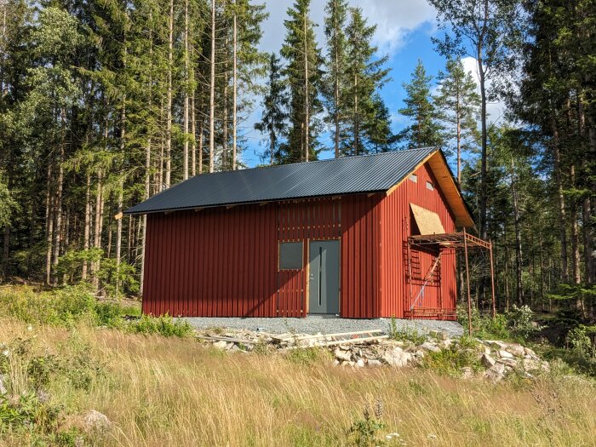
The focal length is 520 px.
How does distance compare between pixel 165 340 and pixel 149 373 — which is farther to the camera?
pixel 165 340

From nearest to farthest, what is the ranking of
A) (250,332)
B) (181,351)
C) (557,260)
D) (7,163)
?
(181,351)
(250,332)
(7,163)
(557,260)

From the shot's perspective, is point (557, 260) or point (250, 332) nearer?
point (250, 332)

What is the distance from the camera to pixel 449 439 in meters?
4.77

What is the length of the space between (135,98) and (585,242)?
20822mm

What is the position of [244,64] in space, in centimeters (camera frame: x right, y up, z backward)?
(-286, 857, -2800)

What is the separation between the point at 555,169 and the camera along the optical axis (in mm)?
22594

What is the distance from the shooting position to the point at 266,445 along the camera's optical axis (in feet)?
14.8

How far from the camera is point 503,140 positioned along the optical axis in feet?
87.5

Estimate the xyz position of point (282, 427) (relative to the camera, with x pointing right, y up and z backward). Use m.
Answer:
(-0.15, -1.97, -5.02)

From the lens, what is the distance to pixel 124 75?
25.1 m

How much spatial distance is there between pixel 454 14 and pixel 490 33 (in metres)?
2.00

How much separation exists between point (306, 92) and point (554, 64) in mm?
14404

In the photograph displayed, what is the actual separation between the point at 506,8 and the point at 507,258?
2587 cm

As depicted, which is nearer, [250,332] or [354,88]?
[250,332]

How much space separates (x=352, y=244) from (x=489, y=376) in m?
6.73

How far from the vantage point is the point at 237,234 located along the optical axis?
1683 centimetres

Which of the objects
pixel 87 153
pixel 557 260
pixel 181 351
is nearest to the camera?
pixel 181 351

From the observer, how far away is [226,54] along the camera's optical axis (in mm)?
29156

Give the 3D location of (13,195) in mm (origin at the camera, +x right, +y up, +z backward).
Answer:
(-16009, 1579, -29250)

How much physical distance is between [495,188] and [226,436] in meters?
35.0

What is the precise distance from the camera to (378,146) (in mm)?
38188

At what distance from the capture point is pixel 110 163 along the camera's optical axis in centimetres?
2488
